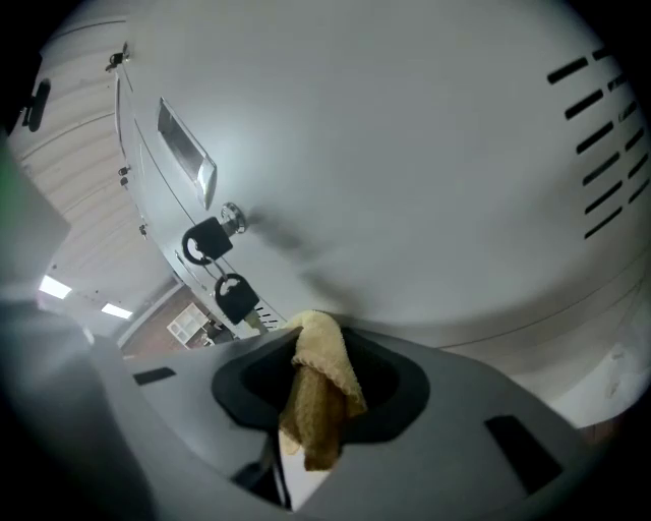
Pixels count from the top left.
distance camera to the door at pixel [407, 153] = 3.5 centimetres
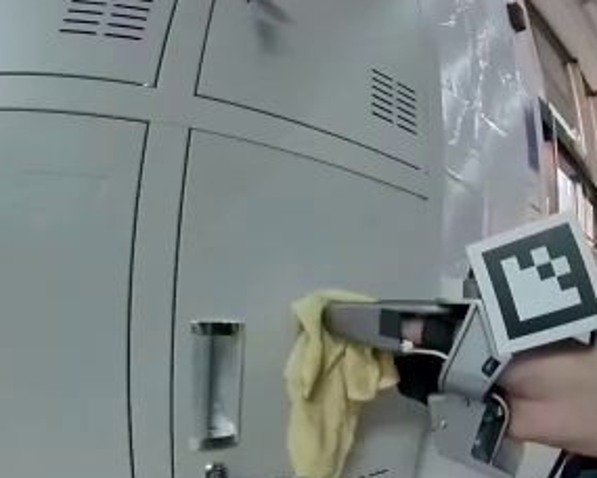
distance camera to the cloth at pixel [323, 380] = 24.1 centimetres
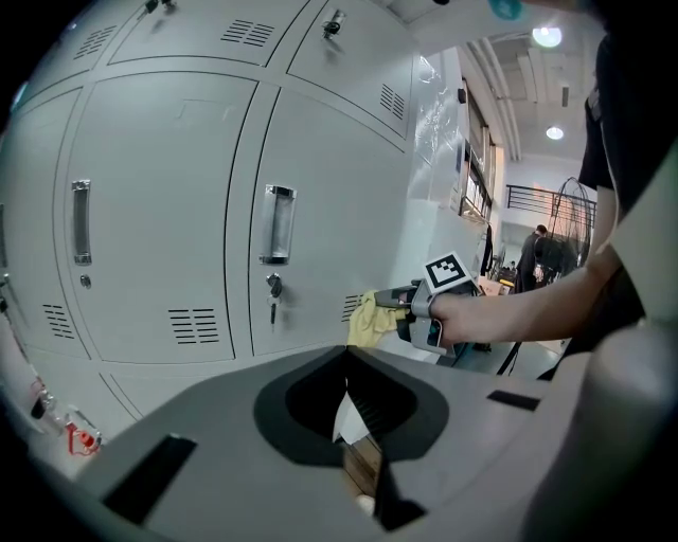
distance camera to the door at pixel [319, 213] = 23.2 centimetres
